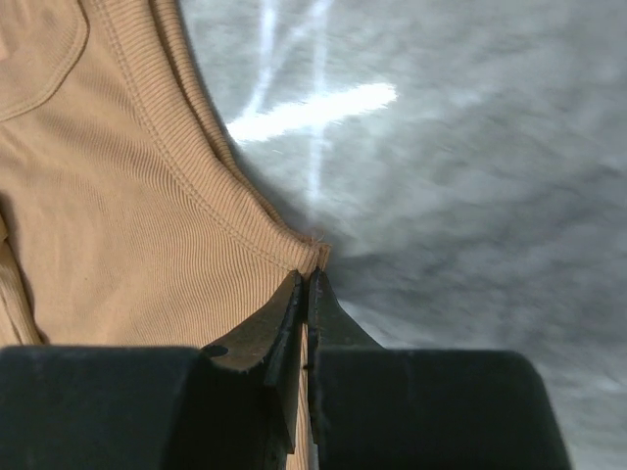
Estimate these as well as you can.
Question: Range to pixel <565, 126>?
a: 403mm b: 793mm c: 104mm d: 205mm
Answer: c

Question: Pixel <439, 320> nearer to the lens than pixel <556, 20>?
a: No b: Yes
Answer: a

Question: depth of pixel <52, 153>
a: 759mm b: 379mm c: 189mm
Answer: c

